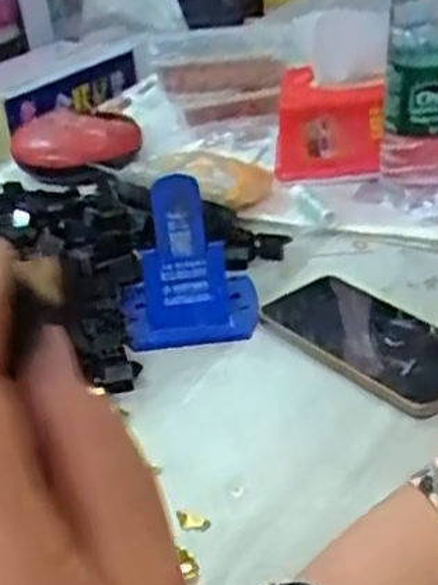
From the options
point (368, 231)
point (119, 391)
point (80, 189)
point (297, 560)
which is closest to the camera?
point (297, 560)

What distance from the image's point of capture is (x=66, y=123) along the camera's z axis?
0.83 metres

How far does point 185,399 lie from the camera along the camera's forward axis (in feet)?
1.70

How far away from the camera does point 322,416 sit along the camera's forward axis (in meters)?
0.49

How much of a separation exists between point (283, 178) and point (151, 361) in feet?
0.88

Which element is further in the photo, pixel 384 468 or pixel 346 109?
pixel 346 109

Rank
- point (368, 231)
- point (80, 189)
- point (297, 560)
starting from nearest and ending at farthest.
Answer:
point (297, 560) → point (368, 231) → point (80, 189)

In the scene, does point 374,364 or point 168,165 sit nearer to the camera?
point 168,165

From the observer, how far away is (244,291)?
0.61 m

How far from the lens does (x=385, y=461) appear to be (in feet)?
1.49

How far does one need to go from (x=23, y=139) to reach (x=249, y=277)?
306 millimetres

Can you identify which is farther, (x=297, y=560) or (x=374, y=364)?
(x=374, y=364)

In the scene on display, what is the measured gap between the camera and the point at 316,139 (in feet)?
2.42

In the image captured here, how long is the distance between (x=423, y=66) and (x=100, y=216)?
268 mm

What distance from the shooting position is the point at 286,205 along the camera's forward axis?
0.72 meters

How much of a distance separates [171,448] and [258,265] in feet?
0.70

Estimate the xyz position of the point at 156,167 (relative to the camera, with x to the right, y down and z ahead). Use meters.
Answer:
(-0.053, -0.099, 0.690)

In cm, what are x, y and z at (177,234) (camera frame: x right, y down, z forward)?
(-2.9, -3.7, 56.3)

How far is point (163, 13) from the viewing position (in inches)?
91.37

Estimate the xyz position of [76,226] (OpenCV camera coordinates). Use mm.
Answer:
(-115, -50, 656)

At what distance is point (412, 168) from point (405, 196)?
2.5 cm

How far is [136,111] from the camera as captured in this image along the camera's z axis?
95.9 centimetres

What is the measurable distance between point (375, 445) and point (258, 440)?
7.0cm
